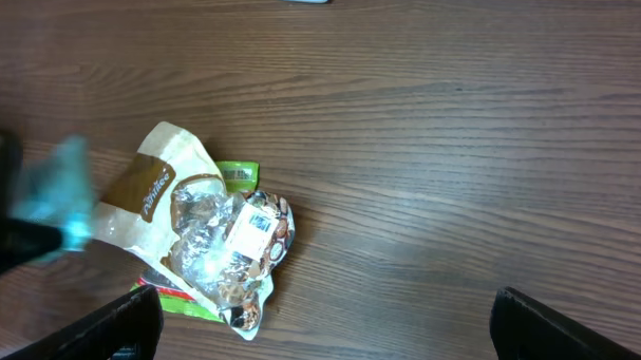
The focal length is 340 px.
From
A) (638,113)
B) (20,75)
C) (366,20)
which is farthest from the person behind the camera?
(20,75)

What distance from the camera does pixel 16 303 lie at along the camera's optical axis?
0.506 metres

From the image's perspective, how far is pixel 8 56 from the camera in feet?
1.868

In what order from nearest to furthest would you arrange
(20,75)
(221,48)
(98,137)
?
(221,48) < (98,137) < (20,75)

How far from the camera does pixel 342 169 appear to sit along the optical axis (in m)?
0.377

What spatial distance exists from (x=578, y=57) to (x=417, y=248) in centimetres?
23.8

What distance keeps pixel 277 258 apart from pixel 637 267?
0.324 m

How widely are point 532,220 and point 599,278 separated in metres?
0.071

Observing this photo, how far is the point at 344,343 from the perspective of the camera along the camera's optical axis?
14.07 inches

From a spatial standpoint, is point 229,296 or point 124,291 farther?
point 124,291

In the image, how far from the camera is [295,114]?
1.316 feet

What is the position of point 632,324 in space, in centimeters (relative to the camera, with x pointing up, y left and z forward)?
(-12.3, -26.5, 28.6)

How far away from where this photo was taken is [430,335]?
0.333 m

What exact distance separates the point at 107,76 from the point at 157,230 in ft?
0.900

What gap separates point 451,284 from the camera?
1.089 ft

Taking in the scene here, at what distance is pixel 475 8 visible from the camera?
1.155 feet

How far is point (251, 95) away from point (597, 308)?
0.412 m

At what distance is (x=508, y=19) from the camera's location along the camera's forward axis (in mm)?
341

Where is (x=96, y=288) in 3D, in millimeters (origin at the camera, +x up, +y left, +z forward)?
(-148, 303, 464)

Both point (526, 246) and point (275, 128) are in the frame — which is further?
point (275, 128)

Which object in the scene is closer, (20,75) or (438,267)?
(438,267)

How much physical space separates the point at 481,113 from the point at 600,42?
122mm

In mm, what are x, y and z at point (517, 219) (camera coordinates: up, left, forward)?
(-37, -187, 320)
